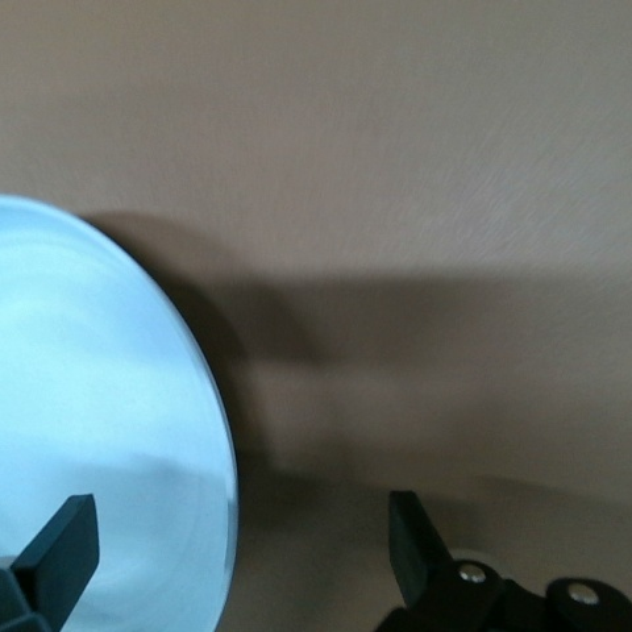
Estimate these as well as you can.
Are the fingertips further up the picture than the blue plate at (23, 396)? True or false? False.
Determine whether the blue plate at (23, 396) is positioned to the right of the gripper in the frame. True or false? False
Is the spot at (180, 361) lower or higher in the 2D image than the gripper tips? In the 2D image, the spot at (180, 361) appears higher than the gripper tips.
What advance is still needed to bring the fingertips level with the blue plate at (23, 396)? In the pointing direction, the distance still to close between the jaws and the blue plate at (23, 396) is 57 millimeters.
